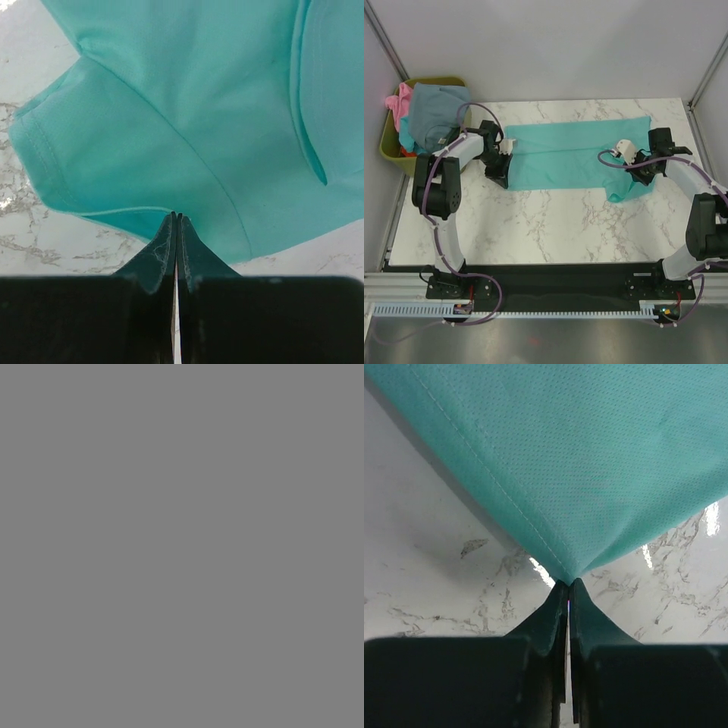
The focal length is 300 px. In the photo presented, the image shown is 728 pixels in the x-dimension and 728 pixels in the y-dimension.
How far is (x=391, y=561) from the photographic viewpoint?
12.8 cm

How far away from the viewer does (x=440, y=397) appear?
0.306 feet

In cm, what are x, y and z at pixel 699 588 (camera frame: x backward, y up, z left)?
(-21.3, -3.2, -11.5)

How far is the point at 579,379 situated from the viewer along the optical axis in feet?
0.328

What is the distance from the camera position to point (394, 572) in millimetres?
132

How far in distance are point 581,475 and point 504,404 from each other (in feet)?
0.133

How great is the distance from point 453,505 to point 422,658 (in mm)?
93

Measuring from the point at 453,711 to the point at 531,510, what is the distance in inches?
3.88

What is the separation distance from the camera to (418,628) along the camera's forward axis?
0.158m

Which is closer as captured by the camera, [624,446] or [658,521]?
[624,446]

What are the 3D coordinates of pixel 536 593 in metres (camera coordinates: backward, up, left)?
(-0.165, -0.026, 0.005)

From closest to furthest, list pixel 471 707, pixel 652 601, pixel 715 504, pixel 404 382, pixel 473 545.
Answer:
pixel 471 707
pixel 404 382
pixel 473 545
pixel 715 504
pixel 652 601

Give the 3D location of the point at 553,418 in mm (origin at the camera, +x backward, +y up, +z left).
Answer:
(-106, 45, -3)

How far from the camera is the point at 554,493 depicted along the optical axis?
123 millimetres

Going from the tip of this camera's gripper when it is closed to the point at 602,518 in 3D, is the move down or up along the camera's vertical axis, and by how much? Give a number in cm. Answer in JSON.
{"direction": "up", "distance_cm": 3.2}

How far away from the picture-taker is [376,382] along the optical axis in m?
0.088

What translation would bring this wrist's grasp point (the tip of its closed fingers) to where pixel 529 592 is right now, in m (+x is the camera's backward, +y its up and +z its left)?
(-0.015, -0.006, 0.020)

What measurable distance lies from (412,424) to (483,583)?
0.259 feet

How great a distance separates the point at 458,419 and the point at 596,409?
0.049 metres

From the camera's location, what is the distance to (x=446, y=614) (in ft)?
0.515

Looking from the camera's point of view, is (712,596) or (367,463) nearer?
(367,463)

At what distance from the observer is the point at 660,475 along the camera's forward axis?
5.20 inches

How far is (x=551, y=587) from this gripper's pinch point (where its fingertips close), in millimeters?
19

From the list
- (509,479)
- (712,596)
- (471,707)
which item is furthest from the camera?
(712,596)

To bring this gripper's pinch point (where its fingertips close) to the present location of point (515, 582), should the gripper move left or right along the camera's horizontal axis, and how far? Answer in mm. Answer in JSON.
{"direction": "left", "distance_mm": 27}

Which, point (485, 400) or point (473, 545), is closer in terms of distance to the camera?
point (485, 400)

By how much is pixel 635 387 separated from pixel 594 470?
0.034 meters
